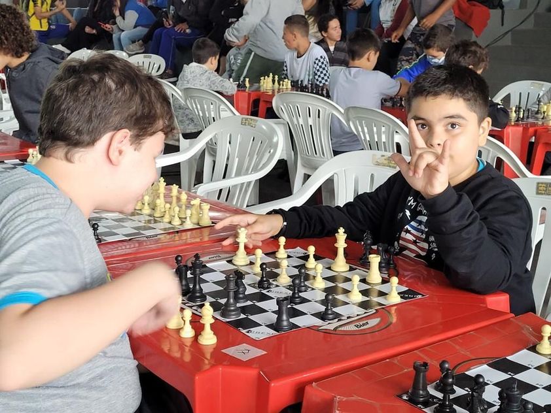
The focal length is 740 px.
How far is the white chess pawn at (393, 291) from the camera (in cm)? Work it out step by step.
Opposite edges: (391, 277), (394, 303)
Real span ≈ 6.0 cm
Apparent span = √((394 - 391)² + (303 - 277)²) = 26 px
Depth = focal length × real span / apparent span = 740 × 6.0 / 26 = 170.8 cm
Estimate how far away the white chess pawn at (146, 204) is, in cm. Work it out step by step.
Opposite edges: (147, 194), (145, 214)
Real span ≈ 6.6 cm
Apparent span = √((147 - 145)² + (214 - 194)²) = 20 px
Depth = focal length × real span / apparent span = 740 × 6.6 / 20 = 244.2 cm
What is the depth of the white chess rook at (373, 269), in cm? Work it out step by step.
Opposite edges: (373, 254), (373, 284)
Real span ≈ 7.4 cm
Apparent span = 284 - 254 = 30 px
Depth = focal length × real span / apparent span = 740 × 7.4 / 30 = 182.5 cm
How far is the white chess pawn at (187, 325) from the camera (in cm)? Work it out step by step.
Opposite edges: (187, 308), (187, 338)
Real span ≈ 5.8 cm
Apparent span = 338 - 308 = 30 px
Depth = focal length × real span / apparent span = 740 × 5.8 / 30 = 143.1 cm
